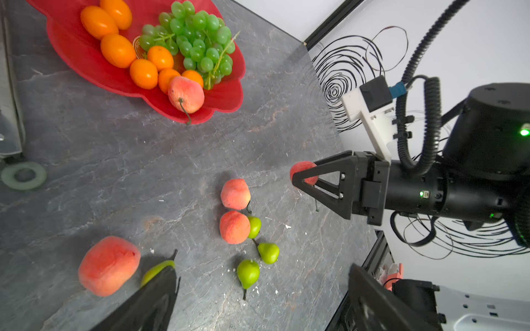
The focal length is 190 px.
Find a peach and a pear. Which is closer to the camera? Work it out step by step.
Peach: at (236, 192), depth ≈ 25.5 cm
Pear: at (267, 248), depth ≈ 28.5 cm
Depths: 25.5 < 28.5
Closer to the camera: peach
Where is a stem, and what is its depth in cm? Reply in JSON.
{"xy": [181, 100], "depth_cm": 23.0}
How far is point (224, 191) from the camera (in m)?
0.261
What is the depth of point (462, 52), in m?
0.485
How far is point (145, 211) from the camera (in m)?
0.211
